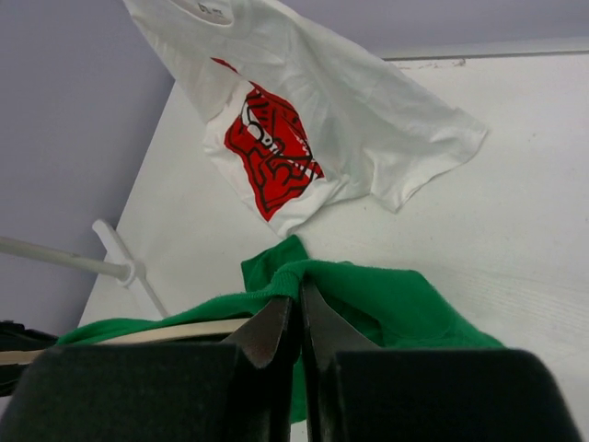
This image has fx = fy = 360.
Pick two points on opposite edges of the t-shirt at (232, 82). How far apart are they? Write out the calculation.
True size ≈ 52.6 cm
Opposite edges: (133, 17), (409, 197)
Size in pixels = √((409 − 133)² + (197 − 17)²) = 330 px
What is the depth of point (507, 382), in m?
0.032
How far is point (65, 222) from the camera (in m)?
0.783
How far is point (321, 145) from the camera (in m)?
0.463
